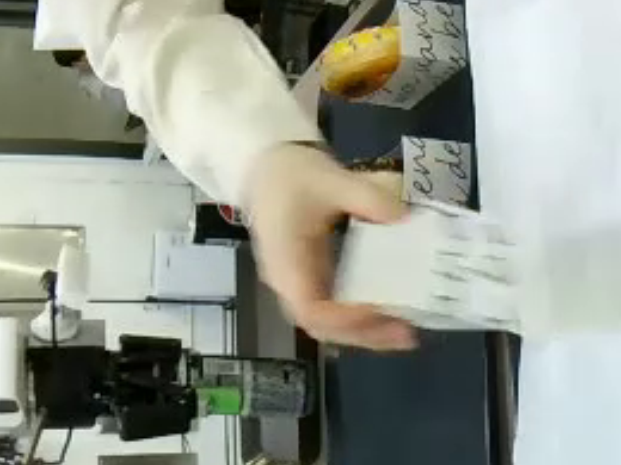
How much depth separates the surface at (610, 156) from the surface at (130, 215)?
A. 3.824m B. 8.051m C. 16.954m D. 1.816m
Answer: A.
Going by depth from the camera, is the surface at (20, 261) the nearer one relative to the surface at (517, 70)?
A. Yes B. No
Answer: B.
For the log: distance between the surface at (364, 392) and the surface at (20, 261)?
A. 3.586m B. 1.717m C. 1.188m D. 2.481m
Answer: A.
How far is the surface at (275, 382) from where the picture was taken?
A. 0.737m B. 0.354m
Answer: A.
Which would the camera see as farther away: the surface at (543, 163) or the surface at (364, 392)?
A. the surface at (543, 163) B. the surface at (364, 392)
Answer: B.
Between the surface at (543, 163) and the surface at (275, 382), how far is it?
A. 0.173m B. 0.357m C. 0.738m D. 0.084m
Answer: B.
